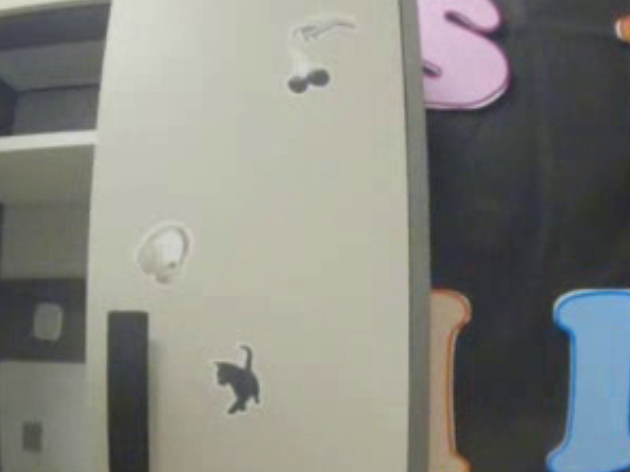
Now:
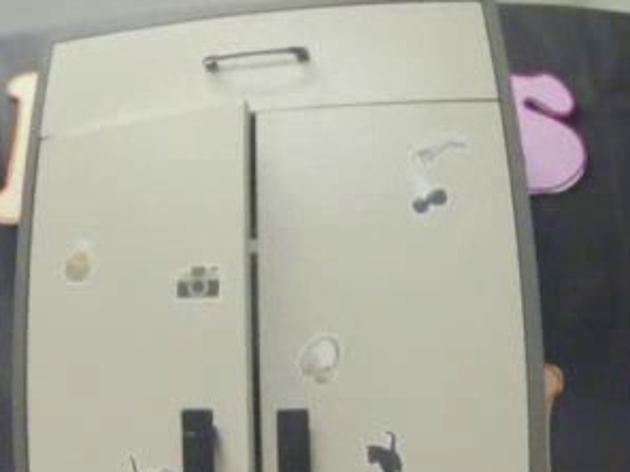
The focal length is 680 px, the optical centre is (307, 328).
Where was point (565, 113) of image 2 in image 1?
[489, 29]
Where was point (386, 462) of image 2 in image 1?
[239, 384]
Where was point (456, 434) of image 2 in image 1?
[326, 357]
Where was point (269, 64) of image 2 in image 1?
out of view
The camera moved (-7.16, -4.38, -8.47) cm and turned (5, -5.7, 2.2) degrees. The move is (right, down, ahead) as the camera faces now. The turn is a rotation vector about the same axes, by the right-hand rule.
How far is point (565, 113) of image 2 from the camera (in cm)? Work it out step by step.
In image 1: (489, 29)
Lens distortion: too large to triangulate
Depth ≈ 101.2 cm
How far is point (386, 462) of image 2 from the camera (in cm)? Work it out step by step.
In image 1: (239, 384)
Lens distortion: too large to triangulate
Depth ≈ 61.2 cm
